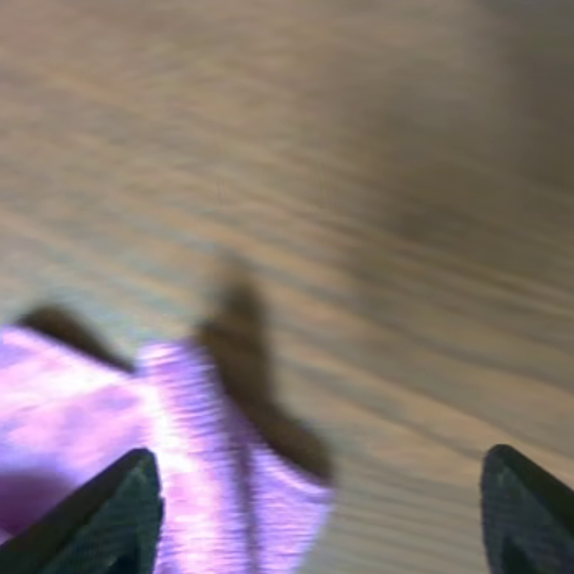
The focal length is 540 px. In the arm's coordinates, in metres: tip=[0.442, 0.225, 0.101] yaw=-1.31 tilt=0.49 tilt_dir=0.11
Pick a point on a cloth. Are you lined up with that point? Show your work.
Cloth: at (40, 415)
Where the gripper would land: (291, 398)
Gap right in the picture ≈ -0.092 m
Gap up in the picture ≈ -0.006 m
Picture right, in the arm's axes = (cos(yaw), sin(yaw)) = (cos(-1.31), sin(-1.31)) = (0.258, -0.966)
Picture up, in the arm's axes = (-sin(yaw), cos(yaw)) = (0.966, 0.258)
Move = gap right × picture right + gap up × picture up = -0.092 × (0.258, -0.966) + (-0.006) × (0.966, 0.258) = (-0.030, 0.087) m
New position = tip + move = (0.442, 0.225) + (-0.030, 0.087) = (0.412, 0.312) m
Distance to move = √((-0.030)² + 0.087²) = 0.092 m
Lined up (within 0.02 m)? 0.092 ≥ 0.02, so no
